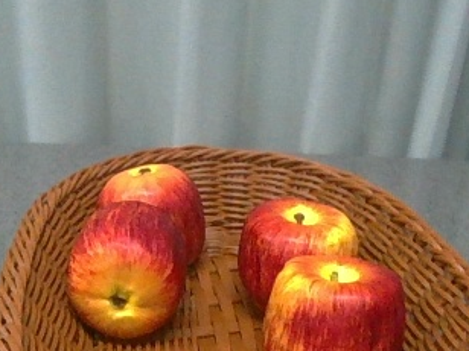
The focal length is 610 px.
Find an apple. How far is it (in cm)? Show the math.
Position in the image: (334, 324)
Endpoints: (264, 325), (404, 325)
Span in pixels = 404 - 264 = 140 px
Real span: about 6.4 cm
Distance from the camera = focal length * real span / span in pixels = 610 * 6.4 / 140 = 27.9 cm
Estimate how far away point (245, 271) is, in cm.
35.4
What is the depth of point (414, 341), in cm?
31.8
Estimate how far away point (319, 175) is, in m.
0.434
